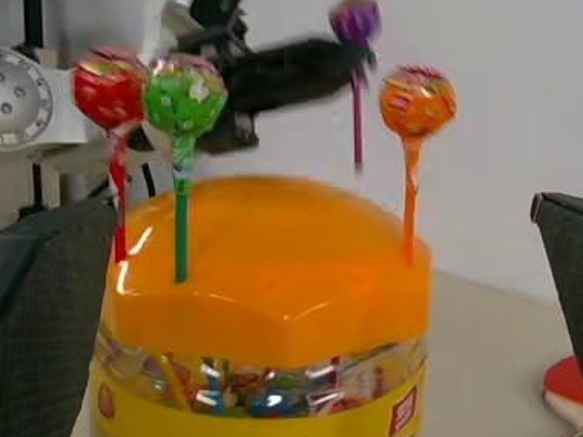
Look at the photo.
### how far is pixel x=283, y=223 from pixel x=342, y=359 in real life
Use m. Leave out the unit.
0.055

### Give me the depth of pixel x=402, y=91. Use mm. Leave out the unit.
219

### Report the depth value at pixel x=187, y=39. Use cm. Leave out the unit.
29.8

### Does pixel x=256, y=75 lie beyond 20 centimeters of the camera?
yes

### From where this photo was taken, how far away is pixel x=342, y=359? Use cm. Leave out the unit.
21.2

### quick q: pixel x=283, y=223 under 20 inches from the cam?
yes

